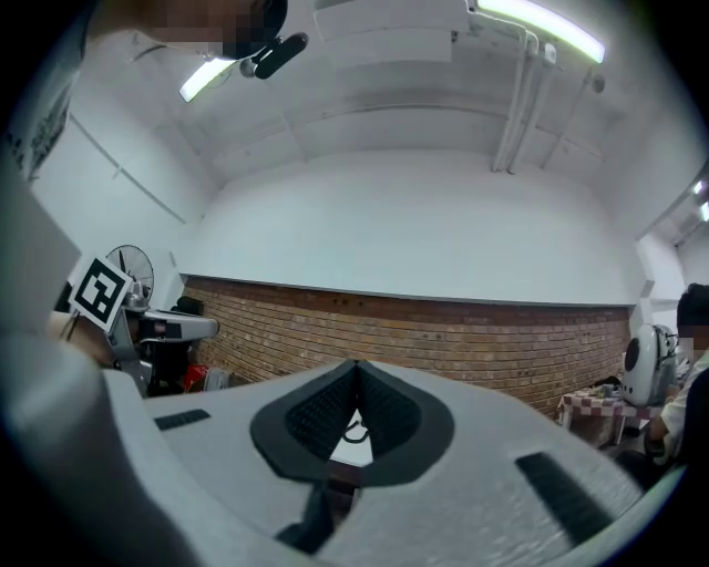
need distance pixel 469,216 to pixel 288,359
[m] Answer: 1.734
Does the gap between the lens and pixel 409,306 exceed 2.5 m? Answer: No.
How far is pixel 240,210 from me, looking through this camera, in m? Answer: 1.796
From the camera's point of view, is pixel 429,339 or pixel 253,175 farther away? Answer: pixel 253,175
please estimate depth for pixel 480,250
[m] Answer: 0.978
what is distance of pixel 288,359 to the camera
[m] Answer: 1.123
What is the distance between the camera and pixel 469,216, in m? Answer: 1.092
